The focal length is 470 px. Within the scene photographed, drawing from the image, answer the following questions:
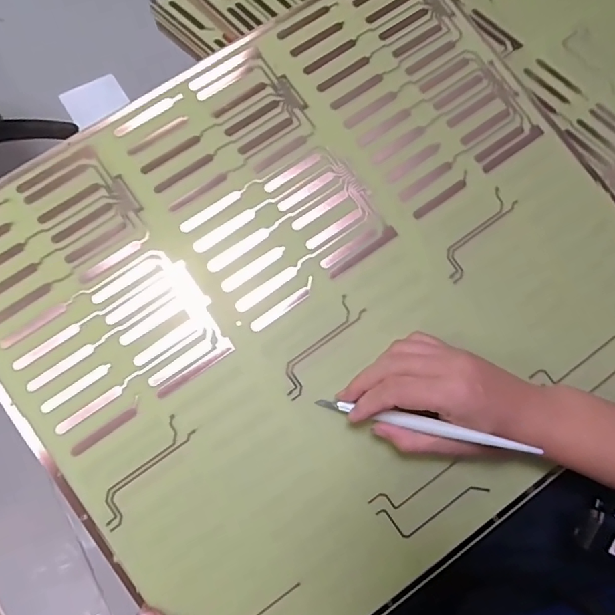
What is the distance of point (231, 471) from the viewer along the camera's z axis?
1.118 feet

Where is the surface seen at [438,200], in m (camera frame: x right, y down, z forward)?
(0.105, -0.085, 0.387)

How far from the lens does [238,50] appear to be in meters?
0.397

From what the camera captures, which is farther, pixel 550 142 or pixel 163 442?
pixel 550 142

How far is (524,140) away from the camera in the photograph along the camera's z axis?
1.320 feet

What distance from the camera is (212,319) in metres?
0.355

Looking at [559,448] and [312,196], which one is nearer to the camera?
[559,448]

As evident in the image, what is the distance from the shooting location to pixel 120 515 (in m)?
0.329

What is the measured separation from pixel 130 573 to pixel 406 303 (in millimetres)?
285

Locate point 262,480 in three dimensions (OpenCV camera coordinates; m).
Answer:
(-0.034, 0.131, 0.342)

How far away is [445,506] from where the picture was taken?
34.7 cm

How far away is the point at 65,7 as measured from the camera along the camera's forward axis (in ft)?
4.887

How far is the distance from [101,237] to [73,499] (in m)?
0.196

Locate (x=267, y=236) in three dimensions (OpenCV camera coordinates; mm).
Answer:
(-32, -55, 374)

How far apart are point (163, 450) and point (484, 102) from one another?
37.9 cm

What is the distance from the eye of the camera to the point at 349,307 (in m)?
0.369

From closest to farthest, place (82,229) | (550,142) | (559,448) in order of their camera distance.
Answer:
(559,448) < (82,229) < (550,142)

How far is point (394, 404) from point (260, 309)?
12.5cm

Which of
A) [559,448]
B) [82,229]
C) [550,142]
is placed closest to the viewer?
[559,448]

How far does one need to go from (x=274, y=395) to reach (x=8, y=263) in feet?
0.732

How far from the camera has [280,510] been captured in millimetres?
341

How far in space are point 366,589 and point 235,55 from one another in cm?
42.7

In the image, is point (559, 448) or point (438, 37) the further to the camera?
point (438, 37)
